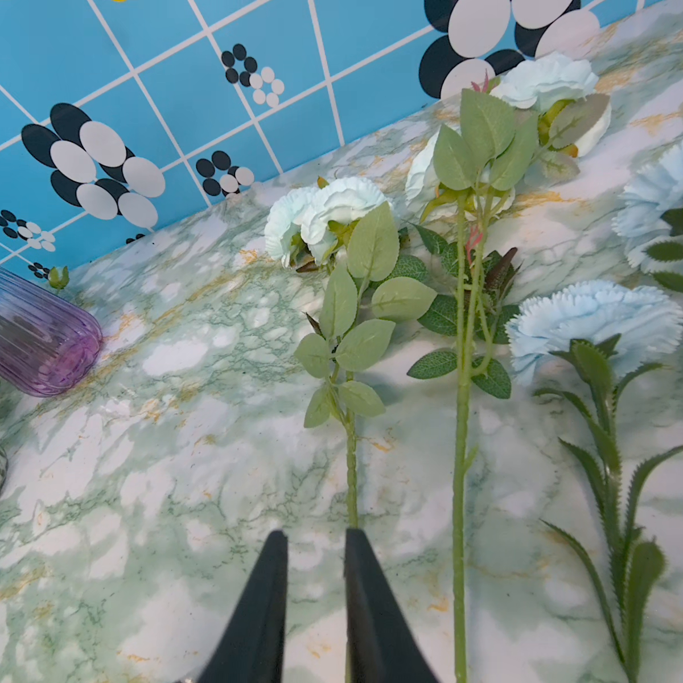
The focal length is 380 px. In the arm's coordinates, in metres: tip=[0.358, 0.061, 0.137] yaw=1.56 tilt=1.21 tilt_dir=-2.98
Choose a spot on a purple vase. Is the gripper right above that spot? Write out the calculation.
Purple vase: at (35, 337)
Spot straight below the gripper: (419, 617)
Gap right in the image ≈ -0.348 m
Gap up in the image ≈ 0.236 m
Image right, in the arm's axes = (cos(yaw), sin(yaw)) = (cos(1.56), sin(1.56)) = (0.011, 1.000)
Image up, in the arm's axes = (-sin(yaw), cos(yaw)) = (-1.000, 0.011)
Move = gap right × image right + gap up × image up = -0.348 × (0.011, 1.000) + 0.236 × (-1.000, 0.011) = (-0.240, -0.345) m
Target = tip + move = (0.358, 0.061) + (-0.240, -0.345) = (0.118, -0.284) m
Length of the move = √((-0.240)² + (-0.345)²) = 0.420 m
Lined up (within 0.02 m)? 0.420 ≥ 0.02, so no
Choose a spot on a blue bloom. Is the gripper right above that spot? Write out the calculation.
Blue bloom: at (593, 309)
Spot straight below the gripper: (419, 617)
Gap right in the image ≈ 0.109 m
Gap up in the image ≈ 0.098 m
Image right, in the arm's axes = (cos(yaw), sin(yaw)) = (cos(1.56), sin(1.56)) = (0.011, 1.000)
Image up, in the arm's axes = (-sin(yaw), cos(yaw)) = (-1.000, 0.011)
Move = gap right × image right + gap up × image up = 0.109 × (0.011, 1.000) + 0.098 × (-1.000, 0.011) = (-0.097, 0.110) m
Target = tip + move = (0.358, 0.061) + (-0.097, 0.110) = (0.261, 0.171) m
Length of the move = √((-0.097)² + 0.110²) = 0.147 m
Lined up (within 0.02 m)? 0.147 ≥ 0.02, so no
